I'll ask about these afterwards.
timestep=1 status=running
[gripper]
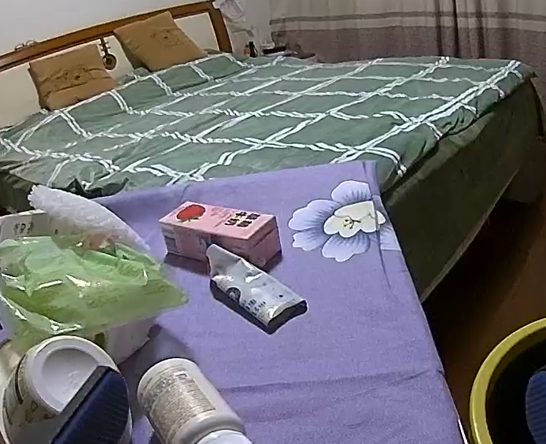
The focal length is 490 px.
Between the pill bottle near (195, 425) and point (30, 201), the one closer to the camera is the pill bottle near (195, 425).
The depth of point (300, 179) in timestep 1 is 58.8 cm.
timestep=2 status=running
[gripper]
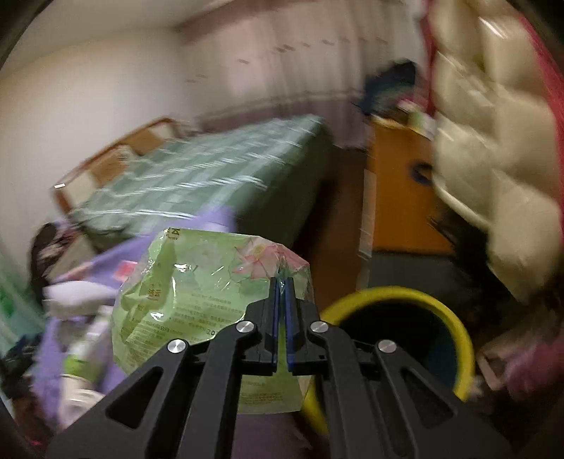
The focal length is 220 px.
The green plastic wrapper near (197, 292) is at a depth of 12.1 cm.
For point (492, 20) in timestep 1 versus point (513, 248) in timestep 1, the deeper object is point (492, 20) in timestep 1.
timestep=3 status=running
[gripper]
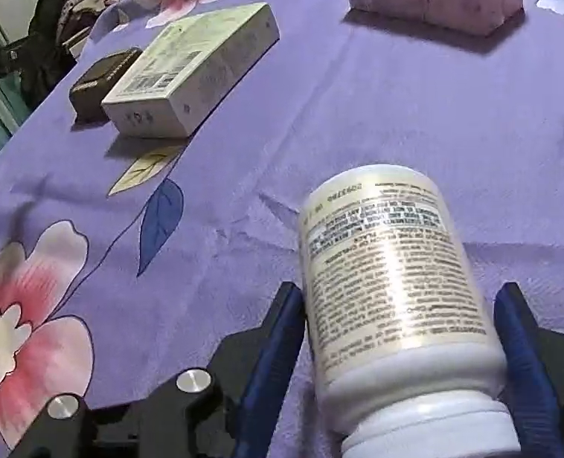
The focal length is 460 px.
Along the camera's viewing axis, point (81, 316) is 20.4 cm out.
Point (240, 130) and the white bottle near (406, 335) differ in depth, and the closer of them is the white bottle near (406, 335).
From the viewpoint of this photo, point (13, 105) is 174.4 cm away.
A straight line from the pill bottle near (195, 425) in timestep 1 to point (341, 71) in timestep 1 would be 219.1 cm long.
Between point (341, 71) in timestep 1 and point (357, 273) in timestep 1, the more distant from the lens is point (341, 71) in timestep 1.
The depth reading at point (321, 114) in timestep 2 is 241.9 cm.
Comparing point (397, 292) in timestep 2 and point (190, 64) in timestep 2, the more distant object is point (190, 64) in timestep 2.
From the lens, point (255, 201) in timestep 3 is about 20.6 cm away.
